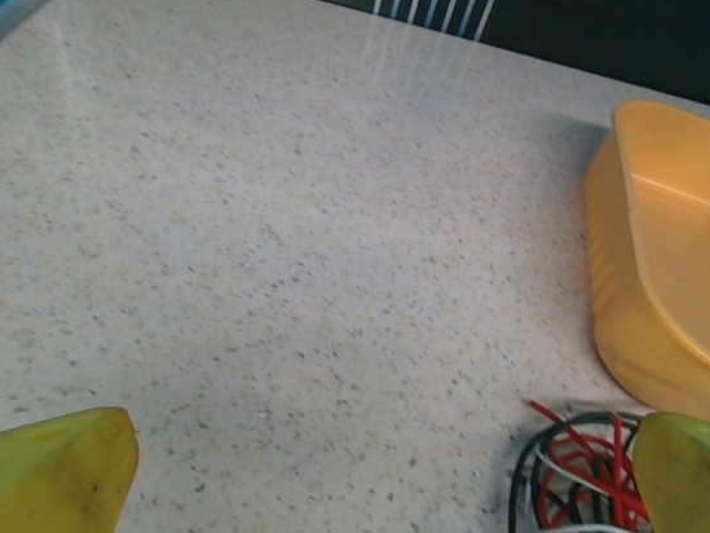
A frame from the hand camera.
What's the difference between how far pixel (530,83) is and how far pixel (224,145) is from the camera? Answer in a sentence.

My estimate is 14.8 centimetres.

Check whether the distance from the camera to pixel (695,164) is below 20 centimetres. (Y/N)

N

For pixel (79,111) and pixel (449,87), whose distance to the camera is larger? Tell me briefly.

Pixel (449,87), by depth.

